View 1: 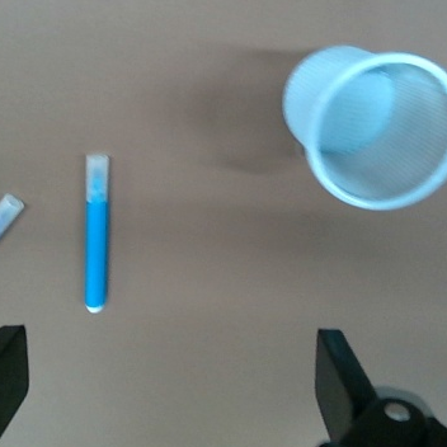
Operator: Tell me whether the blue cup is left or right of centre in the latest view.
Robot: right
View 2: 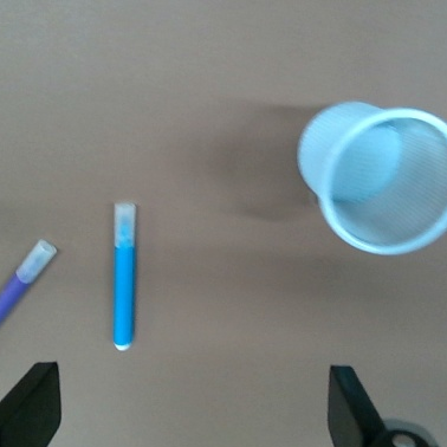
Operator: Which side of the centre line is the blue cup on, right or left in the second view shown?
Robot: right
